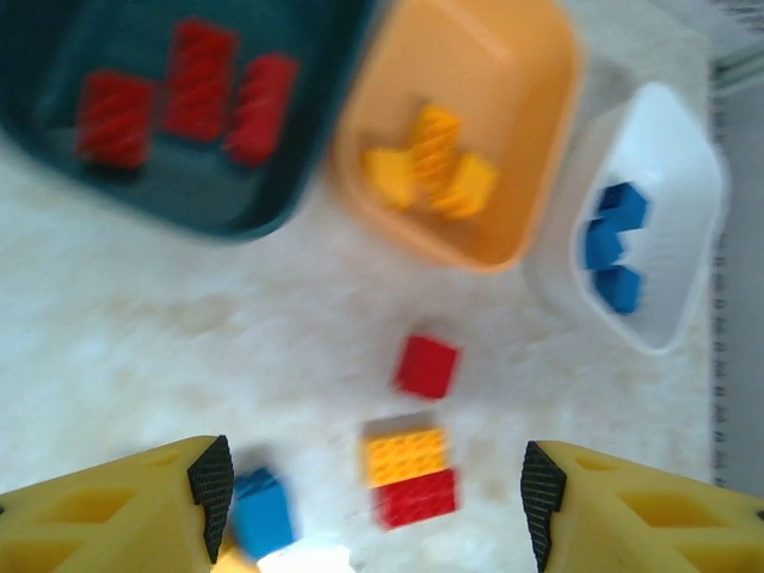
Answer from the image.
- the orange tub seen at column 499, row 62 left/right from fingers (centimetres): right: 11.1
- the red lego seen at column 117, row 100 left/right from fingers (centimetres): left: 14.7
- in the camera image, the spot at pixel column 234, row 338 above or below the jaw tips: above
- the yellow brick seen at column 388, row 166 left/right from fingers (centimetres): right: 0.7
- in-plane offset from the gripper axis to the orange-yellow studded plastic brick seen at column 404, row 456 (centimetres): right: 1.9 and down: 18.4
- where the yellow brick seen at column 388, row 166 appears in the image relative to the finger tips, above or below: above
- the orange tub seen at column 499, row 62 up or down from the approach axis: up
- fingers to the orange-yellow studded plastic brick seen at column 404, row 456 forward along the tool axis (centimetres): 18.2
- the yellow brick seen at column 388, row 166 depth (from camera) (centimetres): 33.1
